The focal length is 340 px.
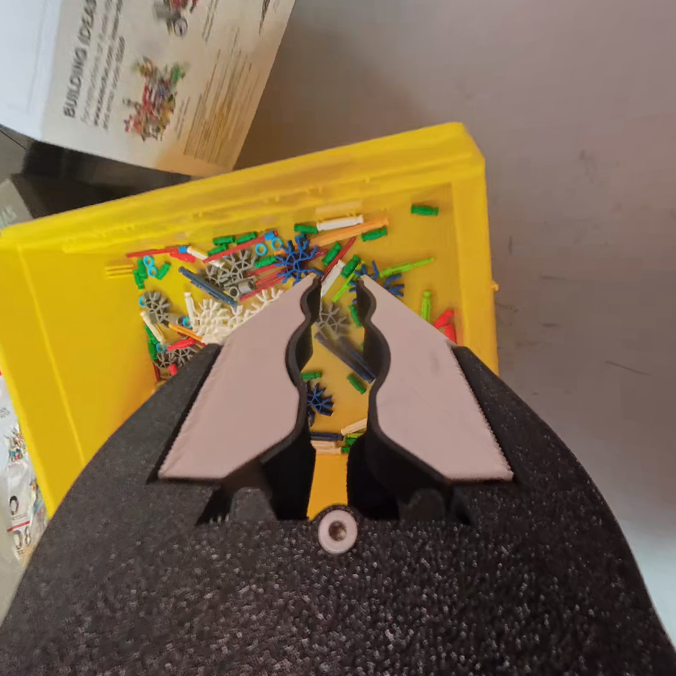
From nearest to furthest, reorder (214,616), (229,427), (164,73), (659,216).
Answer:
(214,616) < (229,427) < (164,73) < (659,216)

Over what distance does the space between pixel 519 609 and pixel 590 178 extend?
0.229 metres

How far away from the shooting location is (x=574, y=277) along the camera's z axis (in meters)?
0.206

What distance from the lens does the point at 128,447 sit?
0.232 ft

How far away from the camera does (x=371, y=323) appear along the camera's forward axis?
0.106 m

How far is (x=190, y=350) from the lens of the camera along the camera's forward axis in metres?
0.288

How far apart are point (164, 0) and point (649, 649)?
0.222 m

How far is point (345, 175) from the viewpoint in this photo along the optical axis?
150mm

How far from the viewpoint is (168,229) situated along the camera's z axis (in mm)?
213

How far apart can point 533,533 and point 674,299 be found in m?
0.222

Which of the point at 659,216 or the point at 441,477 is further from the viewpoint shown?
the point at 659,216

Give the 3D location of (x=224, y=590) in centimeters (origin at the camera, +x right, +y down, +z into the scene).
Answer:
(-1.5, 3.4, 4.8)

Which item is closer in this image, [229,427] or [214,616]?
[214,616]

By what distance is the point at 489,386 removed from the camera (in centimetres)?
8.4

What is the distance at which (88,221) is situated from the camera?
17.8cm

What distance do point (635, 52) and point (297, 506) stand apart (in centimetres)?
34.3

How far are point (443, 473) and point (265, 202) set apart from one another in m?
0.158

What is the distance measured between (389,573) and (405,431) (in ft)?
0.091

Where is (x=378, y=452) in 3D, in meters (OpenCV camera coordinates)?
(0.009, 0.024, 0.075)

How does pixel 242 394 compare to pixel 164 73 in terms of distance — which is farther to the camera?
pixel 164 73

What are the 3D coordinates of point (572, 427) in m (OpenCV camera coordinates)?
(0.158, 0.059, 0.231)

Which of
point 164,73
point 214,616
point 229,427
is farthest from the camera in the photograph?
point 164,73

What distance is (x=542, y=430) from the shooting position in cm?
7.3
